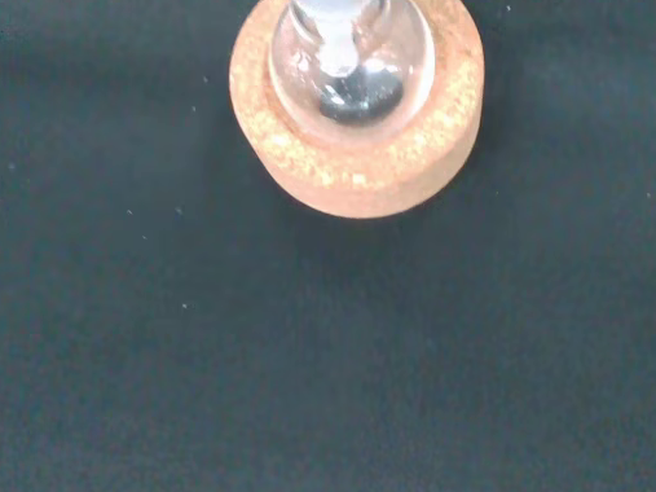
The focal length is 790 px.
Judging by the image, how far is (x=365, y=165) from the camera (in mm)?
237

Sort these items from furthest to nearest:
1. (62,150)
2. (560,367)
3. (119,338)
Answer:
(62,150), (119,338), (560,367)

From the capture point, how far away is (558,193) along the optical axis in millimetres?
252

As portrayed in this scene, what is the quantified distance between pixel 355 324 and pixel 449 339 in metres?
0.030

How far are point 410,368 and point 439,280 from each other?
0.029 m

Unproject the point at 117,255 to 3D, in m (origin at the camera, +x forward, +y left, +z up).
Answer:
(0.267, 0.070, -0.003)

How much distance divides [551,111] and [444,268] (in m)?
0.065

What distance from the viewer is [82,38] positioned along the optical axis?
0.291 m

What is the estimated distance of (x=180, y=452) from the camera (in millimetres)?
248

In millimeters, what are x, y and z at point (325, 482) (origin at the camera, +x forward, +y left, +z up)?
(239, 1, -71)

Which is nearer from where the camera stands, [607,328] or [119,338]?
[607,328]

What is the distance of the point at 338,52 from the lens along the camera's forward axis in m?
0.217

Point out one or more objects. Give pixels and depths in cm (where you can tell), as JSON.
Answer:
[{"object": "cork ring", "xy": [374, 166]}, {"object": "flask", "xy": [351, 62], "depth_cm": 22.2}]

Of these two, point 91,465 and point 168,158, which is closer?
point 91,465

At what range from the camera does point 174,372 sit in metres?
0.255

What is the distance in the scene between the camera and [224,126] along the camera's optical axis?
0.275m

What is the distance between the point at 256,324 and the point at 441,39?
0.107m

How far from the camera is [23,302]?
26.8 cm
